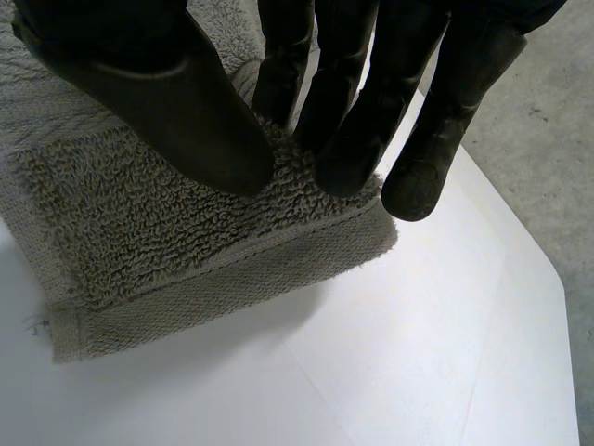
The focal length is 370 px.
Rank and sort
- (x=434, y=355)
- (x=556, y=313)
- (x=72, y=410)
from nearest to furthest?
(x=72, y=410) → (x=434, y=355) → (x=556, y=313)

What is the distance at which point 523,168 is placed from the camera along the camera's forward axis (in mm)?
558

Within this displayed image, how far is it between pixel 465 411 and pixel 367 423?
0.110 m

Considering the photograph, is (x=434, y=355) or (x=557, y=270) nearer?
(x=434, y=355)

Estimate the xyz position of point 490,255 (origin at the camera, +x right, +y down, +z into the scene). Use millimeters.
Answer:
(225, 40, 415)

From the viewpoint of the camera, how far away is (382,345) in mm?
228

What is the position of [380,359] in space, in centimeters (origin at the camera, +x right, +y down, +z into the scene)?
(5.2, 8.4, 22.1)

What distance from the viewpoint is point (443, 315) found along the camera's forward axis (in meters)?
0.292

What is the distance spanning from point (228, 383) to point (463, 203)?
0.379 m

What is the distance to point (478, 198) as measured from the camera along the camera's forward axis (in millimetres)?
486

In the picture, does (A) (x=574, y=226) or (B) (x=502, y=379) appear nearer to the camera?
(B) (x=502, y=379)

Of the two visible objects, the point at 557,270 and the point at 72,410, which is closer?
the point at 72,410

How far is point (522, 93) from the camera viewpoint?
531 millimetres

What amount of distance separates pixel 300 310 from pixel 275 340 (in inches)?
0.96

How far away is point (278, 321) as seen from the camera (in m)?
0.182

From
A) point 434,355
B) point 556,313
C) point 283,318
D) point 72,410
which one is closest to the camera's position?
point 72,410

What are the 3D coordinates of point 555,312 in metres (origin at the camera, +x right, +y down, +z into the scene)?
(0.347, 0.123, 0.480)

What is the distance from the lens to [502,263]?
430 millimetres

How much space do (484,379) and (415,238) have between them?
12.5cm

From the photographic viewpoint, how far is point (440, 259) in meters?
0.330

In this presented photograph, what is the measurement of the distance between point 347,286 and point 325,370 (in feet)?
0.187

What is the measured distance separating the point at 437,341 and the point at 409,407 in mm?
66

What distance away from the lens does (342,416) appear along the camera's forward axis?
0.185 metres
